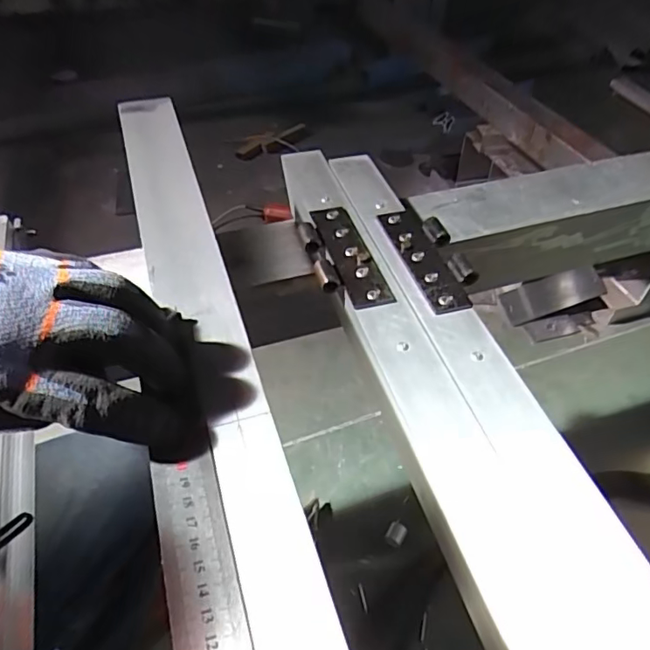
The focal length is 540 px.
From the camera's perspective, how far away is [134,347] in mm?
256

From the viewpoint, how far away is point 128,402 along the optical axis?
0.245 meters

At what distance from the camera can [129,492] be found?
0.463m

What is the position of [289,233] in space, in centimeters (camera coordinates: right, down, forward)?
(-4.1, -10.7, 63.5)

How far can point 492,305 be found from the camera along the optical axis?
4.339 ft

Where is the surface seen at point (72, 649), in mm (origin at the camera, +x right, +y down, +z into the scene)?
(-284, 365, 612)

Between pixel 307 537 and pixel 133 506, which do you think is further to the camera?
pixel 133 506

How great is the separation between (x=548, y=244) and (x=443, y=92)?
1.683 metres

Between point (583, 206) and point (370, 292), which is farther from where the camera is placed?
point (583, 206)

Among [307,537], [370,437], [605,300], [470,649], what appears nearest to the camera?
[307,537]

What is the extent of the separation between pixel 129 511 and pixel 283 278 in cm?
27.4

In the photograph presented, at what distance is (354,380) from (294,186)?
0.615 m

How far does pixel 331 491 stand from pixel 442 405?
63.7 cm

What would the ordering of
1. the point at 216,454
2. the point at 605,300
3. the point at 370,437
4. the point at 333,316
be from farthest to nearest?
the point at 605,300
the point at 370,437
the point at 333,316
the point at 216,454

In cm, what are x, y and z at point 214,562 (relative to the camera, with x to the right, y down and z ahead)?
(-4.7, 10.1, 23.1)

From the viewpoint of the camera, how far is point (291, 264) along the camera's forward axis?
0.602 meters

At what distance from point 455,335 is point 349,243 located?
0.492 ft

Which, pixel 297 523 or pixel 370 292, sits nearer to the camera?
pixel 297 523

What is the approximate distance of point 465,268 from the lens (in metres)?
0.505

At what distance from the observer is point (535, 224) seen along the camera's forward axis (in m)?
0.674

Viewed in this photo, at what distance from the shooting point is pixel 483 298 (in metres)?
1.334

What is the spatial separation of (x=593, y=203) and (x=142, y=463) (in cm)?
62.3

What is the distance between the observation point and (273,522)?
0.246m
